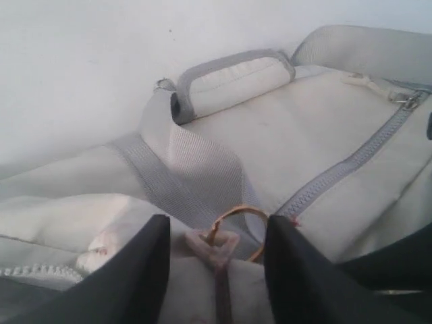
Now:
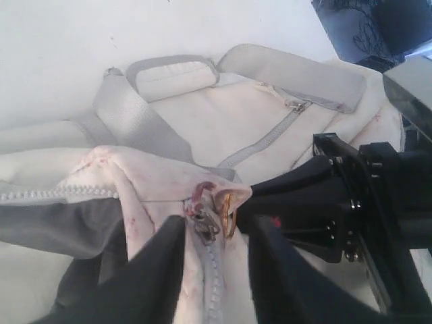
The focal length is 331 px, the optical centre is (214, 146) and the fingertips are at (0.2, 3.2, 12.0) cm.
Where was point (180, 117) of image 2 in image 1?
[246, 128]
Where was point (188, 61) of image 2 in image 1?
[254, 58]
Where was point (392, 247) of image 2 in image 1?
out of view
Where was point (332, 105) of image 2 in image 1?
out of view
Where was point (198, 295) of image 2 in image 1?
out of view
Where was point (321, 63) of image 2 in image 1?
out of view
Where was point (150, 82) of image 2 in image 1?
[207, 91]
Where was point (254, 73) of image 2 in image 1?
[342, 62]
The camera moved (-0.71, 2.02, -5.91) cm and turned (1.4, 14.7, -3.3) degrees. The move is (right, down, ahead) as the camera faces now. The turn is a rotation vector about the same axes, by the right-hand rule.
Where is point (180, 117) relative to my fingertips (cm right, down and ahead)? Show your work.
Match in image 1: (246, 128)
Lens distortion: small
Without the rotation = (246, 128) rotated by (-1.4, -14.7, 3.3) degrees = (161, 135)
Shift in x = 161 − 180 = -19 px
Pixels from centre = 161 − 214 = -53 px
Depth = (focal length × move right − pixels from centre × move ahead) / shift = (331 × (-0.71) − (-53) × (-5.91)) / (-19) = (-235.01 − 313.23) / (-19) = -548.24 / (-19) = 28.9 cm
Right of the camera = (x − centre x) × depth / focal length = (180 − 214) × 28.9 / 331 = -3.0 cm
Down from the camera = (y − centre y) × depth / focal length = (117 − 146) × 28.9 / 331 = -2.5 cm
Offset = (right, down, depth) − fingertips = (-3.0, -2.5, 28.9) − (0.2, 3.2, 12.0) = (-3.2, -5.7, 16.9) cm
Between the fingers? no
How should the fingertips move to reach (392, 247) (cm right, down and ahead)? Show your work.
Match in image 1: out of view, so can't triangulate
Depth ≈ 16.4 cm
Right of the camera ≈ 8.7 cm
Down from the camera ≈ 4.9 cm
Offset = (right, down, depth) − fingertips = (8.7, 4.9, 16.4) − (0.2, 3.2, 12.0) = (8.5, 1.7, 4.4) cm
Between the fingers? no
